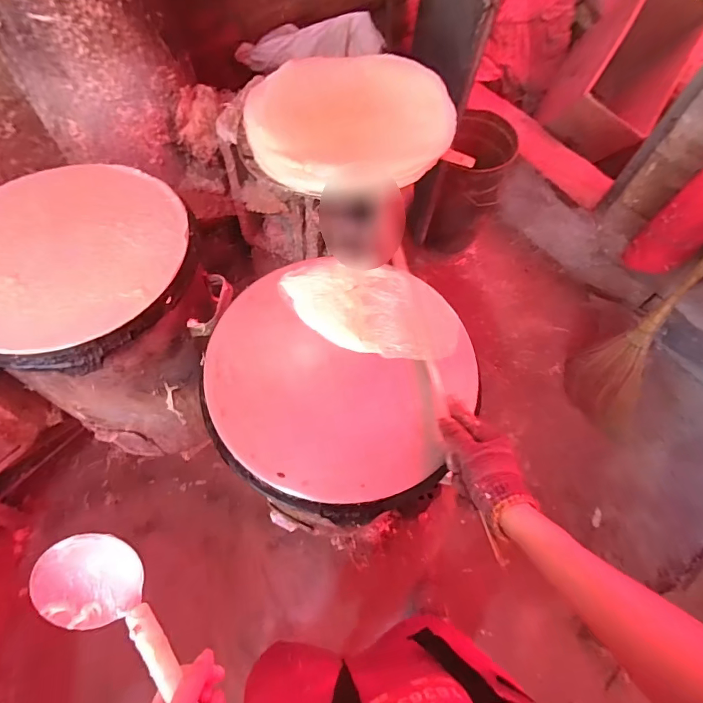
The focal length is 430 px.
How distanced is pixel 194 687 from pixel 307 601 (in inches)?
34.59

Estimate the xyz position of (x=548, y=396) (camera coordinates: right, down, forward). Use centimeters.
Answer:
(67.0, 15.3, 146.5)

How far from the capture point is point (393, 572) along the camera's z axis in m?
1.192

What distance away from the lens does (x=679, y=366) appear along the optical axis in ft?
5.047

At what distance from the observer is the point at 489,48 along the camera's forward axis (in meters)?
1.834

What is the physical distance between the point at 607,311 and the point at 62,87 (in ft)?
5.581

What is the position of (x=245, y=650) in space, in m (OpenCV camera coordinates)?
(-0.271, 0.762, 1.099)

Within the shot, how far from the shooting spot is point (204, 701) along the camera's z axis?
37.6cm

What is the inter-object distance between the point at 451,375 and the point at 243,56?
126.4cm

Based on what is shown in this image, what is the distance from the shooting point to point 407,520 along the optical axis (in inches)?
48.59

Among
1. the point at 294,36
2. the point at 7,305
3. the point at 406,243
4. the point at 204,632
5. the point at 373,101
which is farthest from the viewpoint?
the point at 406,243

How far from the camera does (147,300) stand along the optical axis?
625 mm

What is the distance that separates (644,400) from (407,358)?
1.181 meters

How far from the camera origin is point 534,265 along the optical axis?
1716mm

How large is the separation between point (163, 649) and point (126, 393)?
1.466ft

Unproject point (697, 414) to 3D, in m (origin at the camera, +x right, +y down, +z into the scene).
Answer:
(1.157, 0.210, 1.442)

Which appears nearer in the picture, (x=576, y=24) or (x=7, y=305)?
(x=7, y=305)

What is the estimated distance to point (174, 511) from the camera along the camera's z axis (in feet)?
4.013

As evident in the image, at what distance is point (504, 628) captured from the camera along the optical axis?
3.729ft

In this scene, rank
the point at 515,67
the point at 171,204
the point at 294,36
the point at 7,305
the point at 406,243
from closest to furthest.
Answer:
the point at 7,305
the point at 171,204
the point at 294,36
the point at 406,243
the point at 515,67

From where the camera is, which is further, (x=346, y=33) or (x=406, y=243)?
(x=406, y=243)

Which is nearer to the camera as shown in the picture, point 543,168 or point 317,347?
point 317,347

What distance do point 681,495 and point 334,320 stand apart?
1.338m
